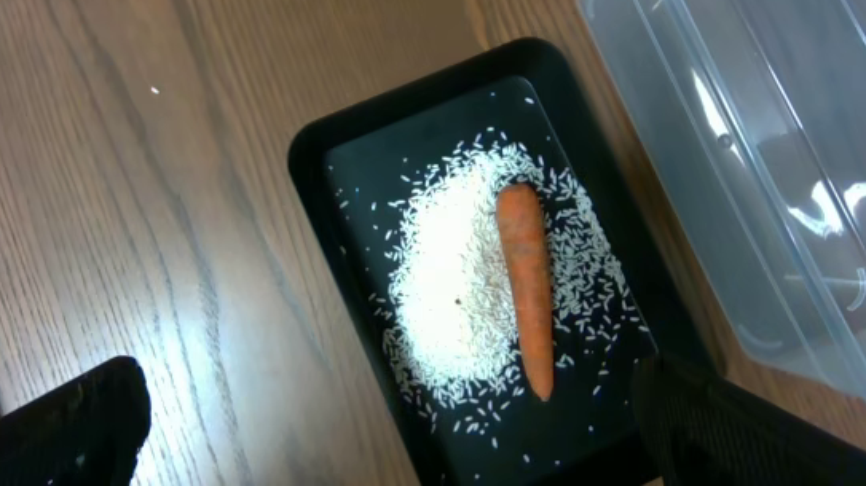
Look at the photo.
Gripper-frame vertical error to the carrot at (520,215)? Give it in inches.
down 3.1 in
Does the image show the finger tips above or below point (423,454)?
above
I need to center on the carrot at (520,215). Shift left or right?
right
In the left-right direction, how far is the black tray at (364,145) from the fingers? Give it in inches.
left 0.6 in
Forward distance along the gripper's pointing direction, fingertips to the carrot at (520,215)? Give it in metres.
0.218 m
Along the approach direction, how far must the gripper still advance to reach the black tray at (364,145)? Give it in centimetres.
26.2 cm
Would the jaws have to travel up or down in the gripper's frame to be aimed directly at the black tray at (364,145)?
down
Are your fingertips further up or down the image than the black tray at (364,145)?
down
